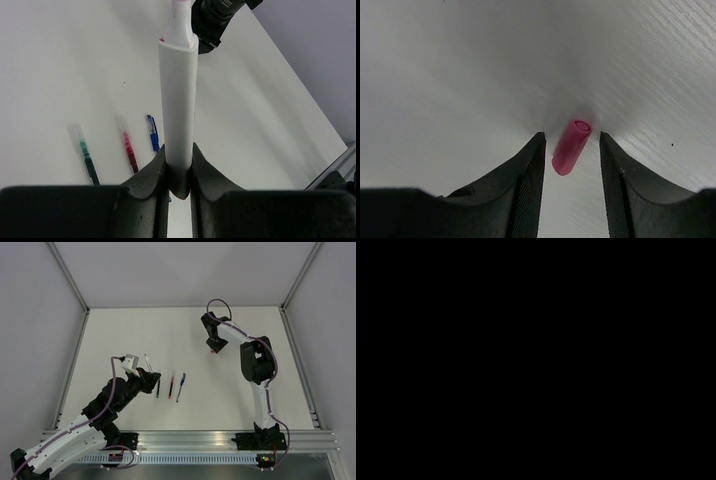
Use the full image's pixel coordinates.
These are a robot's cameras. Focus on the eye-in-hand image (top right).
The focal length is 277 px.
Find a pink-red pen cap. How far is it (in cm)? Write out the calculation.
Position in the image: (571, 146)
Edges: (559, 141), (580, 152)
Apparent size = √((580 − 559)² + (152 − 141)²) = 24 px
Physical size ≈ 1.3 cm
Distance from the camera = focal length × physical size / apparent size = 277 × 1.3 / 24 = 15.0 cm
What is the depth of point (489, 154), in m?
0.162
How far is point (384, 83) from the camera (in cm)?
14.8
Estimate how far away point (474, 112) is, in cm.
15.2
